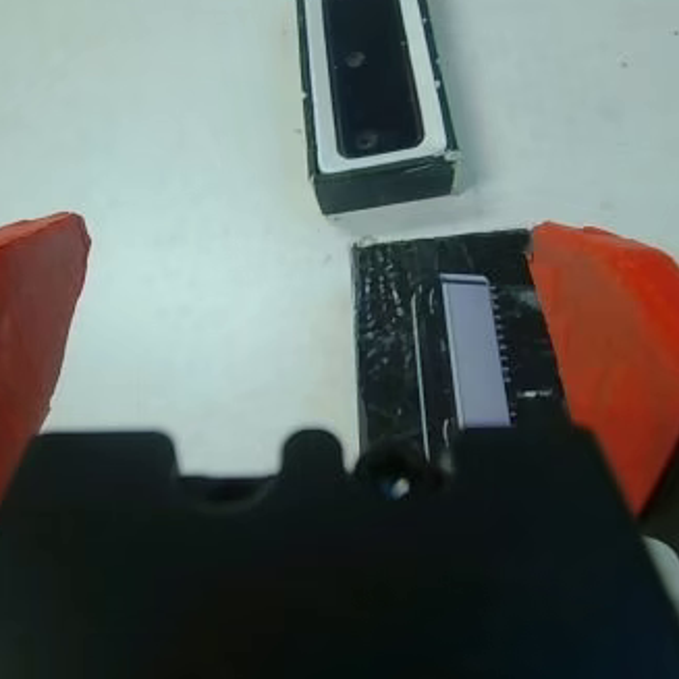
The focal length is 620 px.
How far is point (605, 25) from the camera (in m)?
0.224
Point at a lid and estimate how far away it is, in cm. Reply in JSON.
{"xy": [443, 341], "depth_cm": 16.3}
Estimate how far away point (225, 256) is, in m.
0.223
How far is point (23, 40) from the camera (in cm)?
30.6
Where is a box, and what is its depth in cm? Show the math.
Position in the image: (314, 84)
Opposite edges: (306, 93), (438, 66)
Size in pixels = √((438 - 306)² + (93 - 66)²) = 135 px
Real size ≈ 4.6 cm
Distance from the camera = focal length × real size / size in pixels = 620 × 4.6 / 135 = 21.1 cm
